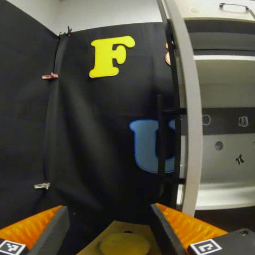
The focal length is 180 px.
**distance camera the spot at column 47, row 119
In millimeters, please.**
940

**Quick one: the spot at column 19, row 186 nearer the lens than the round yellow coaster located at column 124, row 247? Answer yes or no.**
no

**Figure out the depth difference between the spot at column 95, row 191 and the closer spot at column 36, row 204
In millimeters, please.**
175

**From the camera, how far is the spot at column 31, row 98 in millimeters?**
811

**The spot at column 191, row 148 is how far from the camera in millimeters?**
179

